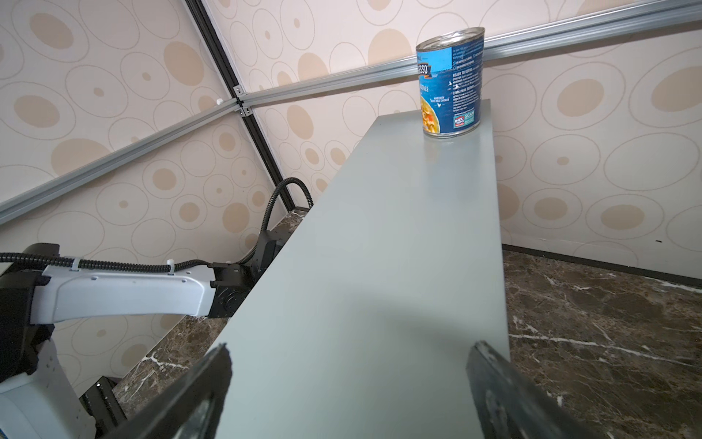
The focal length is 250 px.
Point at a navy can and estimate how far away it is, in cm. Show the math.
Location: (449, 55)
Opposite edges: (419, 85), (481, 80)
Span in pixels = sqrt((481 - 419)**2 + (85 - 80)**2) = 62 px
Actual span ~ 7.9 cm
Distance from the camera = focal length * actual span / span in pixels = 250 * 7.9 / 62 = 31.9 cm
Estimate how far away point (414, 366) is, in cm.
14.7
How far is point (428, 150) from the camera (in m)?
0.350
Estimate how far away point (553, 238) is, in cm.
57.8
